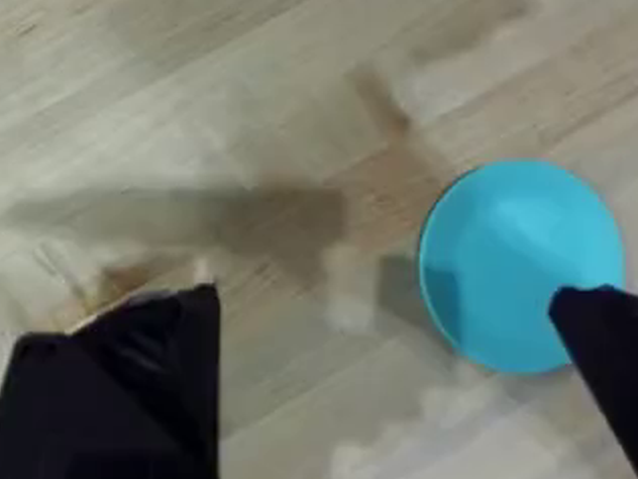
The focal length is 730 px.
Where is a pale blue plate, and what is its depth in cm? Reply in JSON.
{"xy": [519, 239], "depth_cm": 40.1}
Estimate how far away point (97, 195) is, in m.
0.387
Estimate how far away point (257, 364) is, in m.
0.390
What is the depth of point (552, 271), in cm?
40.2
